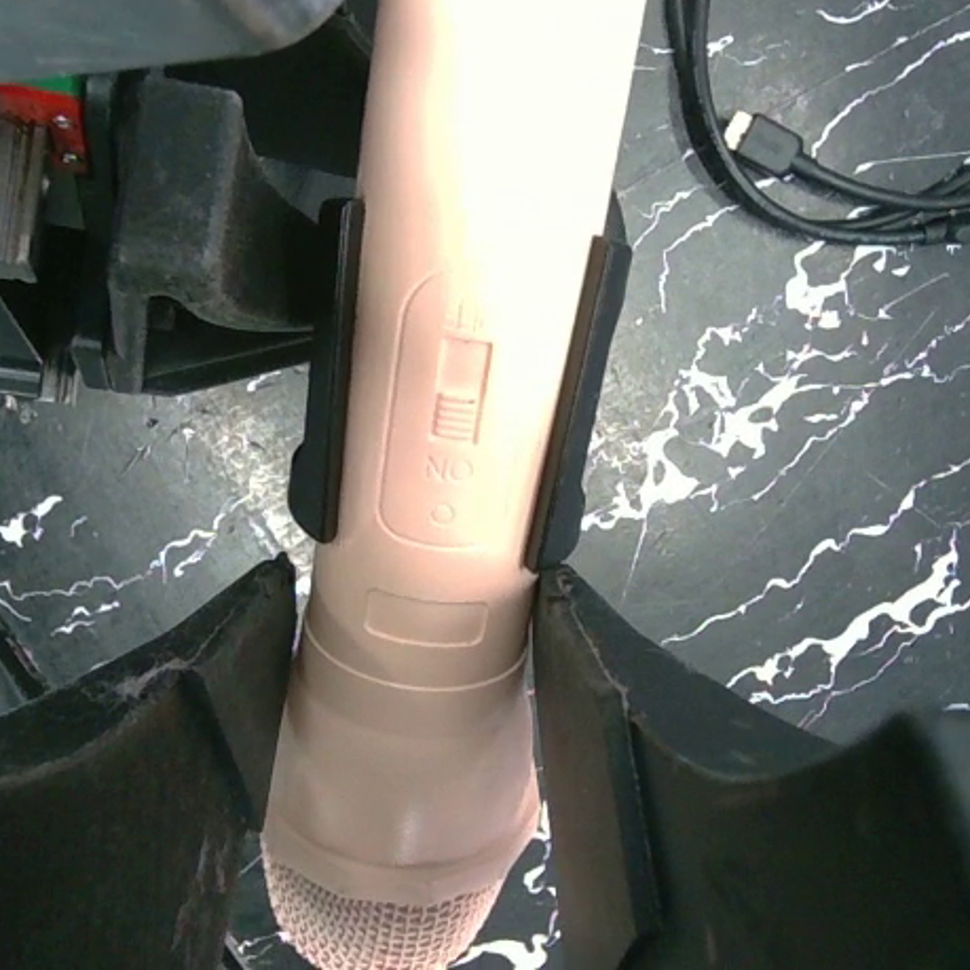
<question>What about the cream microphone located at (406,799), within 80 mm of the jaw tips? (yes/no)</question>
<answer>yes</answer>
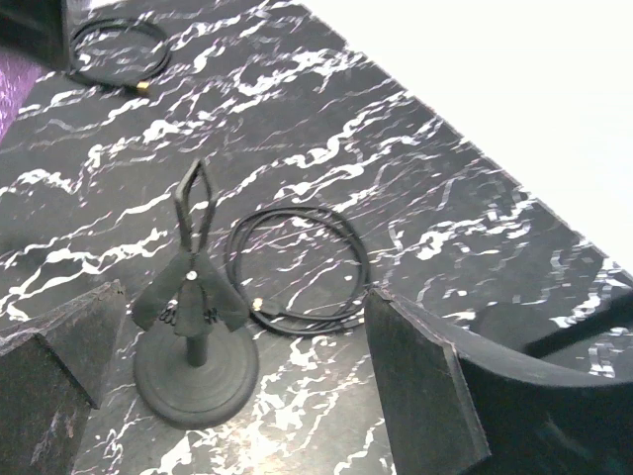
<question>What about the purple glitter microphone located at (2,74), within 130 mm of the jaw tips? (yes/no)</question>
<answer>no</answer>
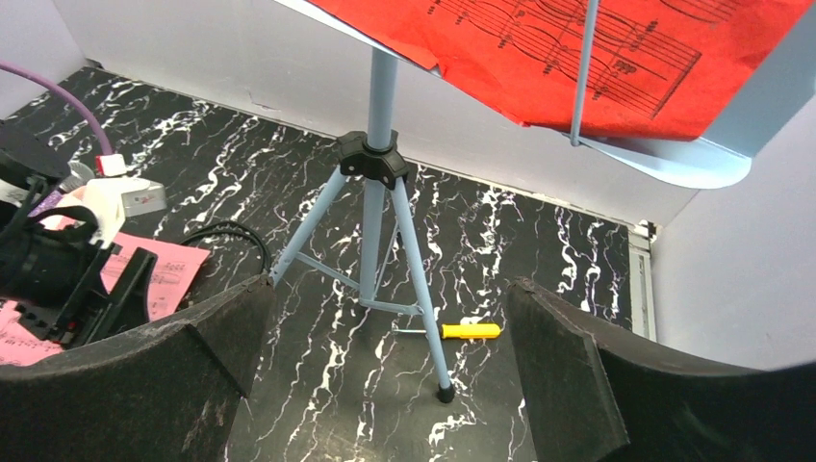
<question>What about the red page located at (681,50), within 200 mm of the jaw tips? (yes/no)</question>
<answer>yes</answer>
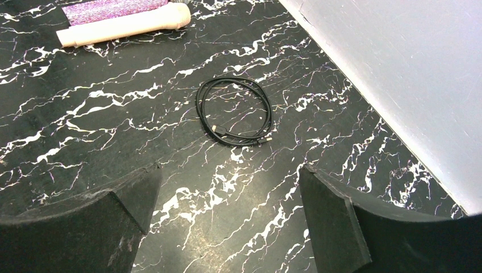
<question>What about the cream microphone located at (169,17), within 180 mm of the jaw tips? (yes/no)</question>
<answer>no</answer>
